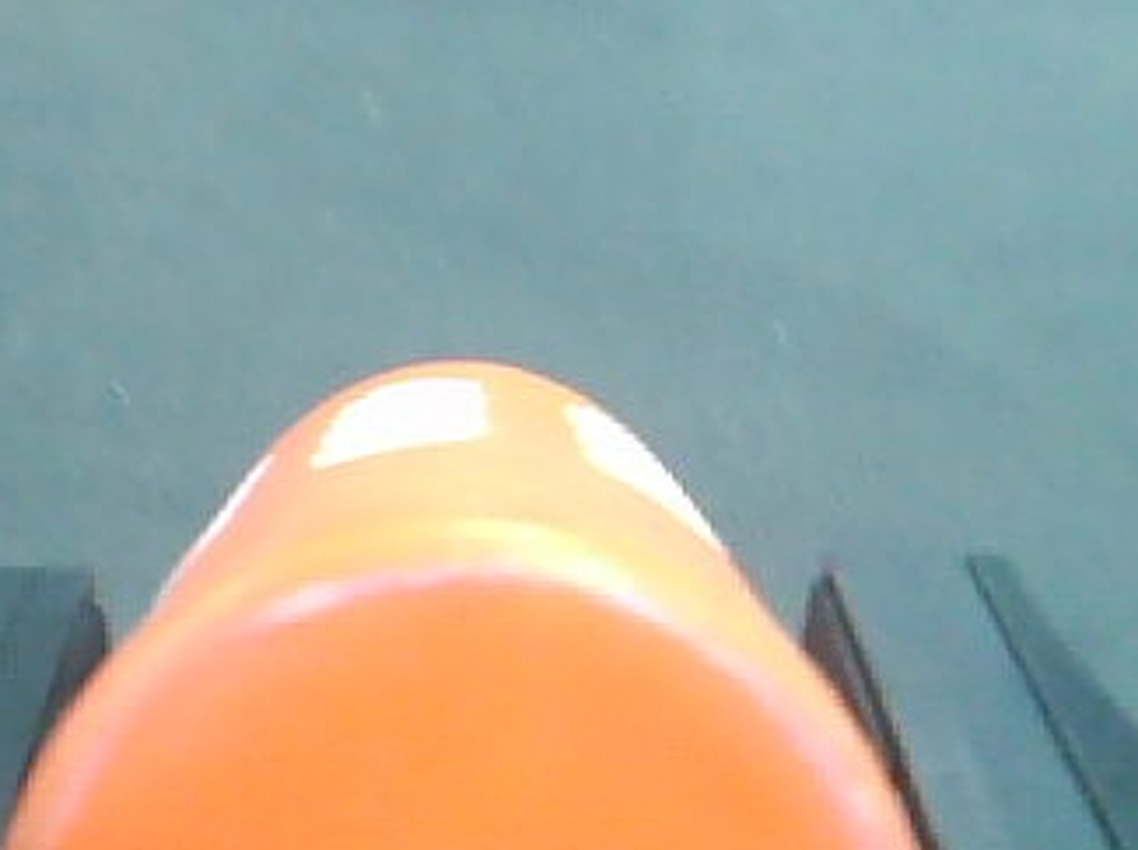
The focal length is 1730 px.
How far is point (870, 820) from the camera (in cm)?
8.2
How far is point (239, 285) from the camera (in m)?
0.53
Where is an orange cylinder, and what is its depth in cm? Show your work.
Pixel: (460, 785)
Opposite edges: (57, 731), (856, 731)
Size in the image = 856 - 57 = 799 px
Actual size ≈ 3.9 cm
Distance = focal length × actual size / size in the image = 1730 × 3.9 / 799 = 8.4 cm
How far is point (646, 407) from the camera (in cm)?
50.5
